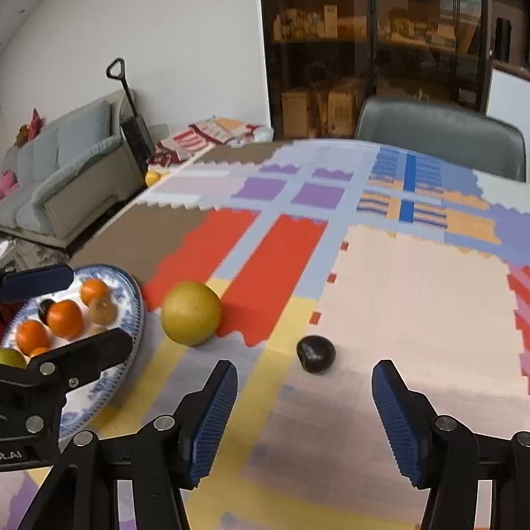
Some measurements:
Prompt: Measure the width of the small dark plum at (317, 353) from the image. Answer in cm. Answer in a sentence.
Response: The small dark plum at (317, 353) is roughly 2.5 centimetres across.

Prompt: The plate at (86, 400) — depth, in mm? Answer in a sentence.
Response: Seen from the camera, the plate at (86, 400) lies at a depth of 173 millimetres.

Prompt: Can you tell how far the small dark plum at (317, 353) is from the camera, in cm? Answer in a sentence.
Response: The depth of the small dark plum at (317, 353) is 19.3 centimetres.

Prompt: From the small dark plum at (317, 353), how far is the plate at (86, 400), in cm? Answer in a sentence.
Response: Taking depth into account, the small dark plum at (317, 353) and the plate at (86, 400) are 18.8 centimetres apart.

